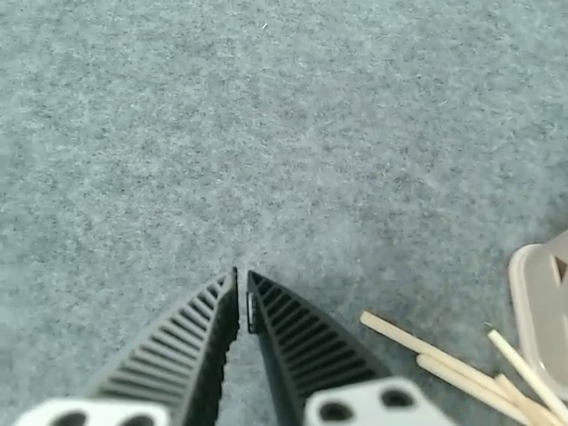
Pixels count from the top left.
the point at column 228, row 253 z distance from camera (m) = 0.174
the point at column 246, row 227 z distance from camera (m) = 0.178
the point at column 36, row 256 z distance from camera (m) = 0.166
